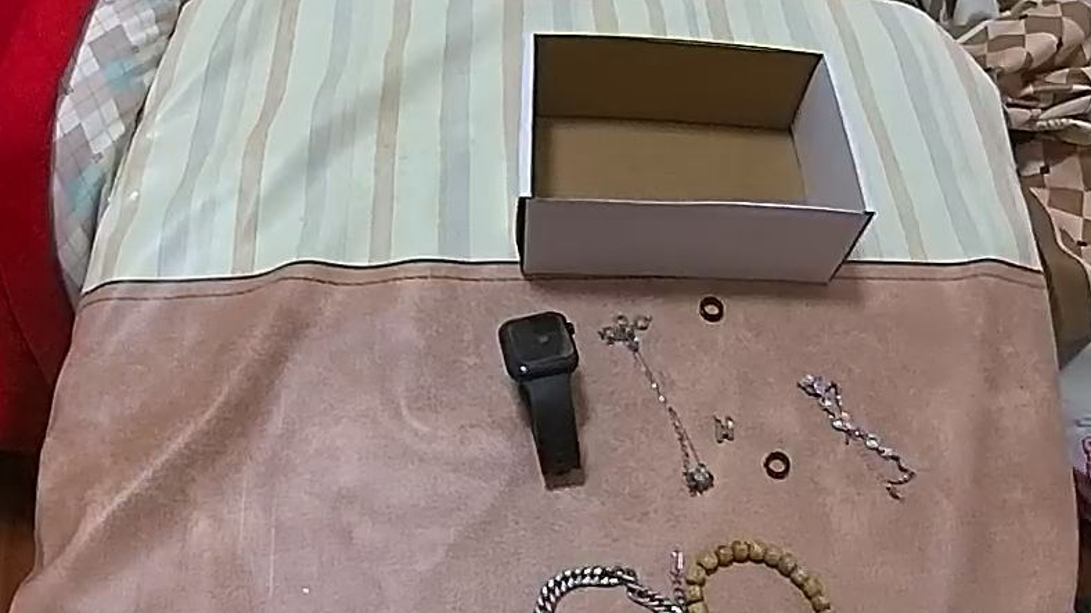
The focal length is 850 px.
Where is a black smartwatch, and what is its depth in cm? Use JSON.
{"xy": [535, 341], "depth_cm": 39.2}
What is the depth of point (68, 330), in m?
0.511
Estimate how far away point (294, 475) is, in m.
0.404
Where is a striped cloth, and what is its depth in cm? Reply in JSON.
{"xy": [327, 116], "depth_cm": 49.3}
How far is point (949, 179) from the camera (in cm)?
50.2
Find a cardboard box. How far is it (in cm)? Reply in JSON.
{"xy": [697, 159], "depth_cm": 49.4}
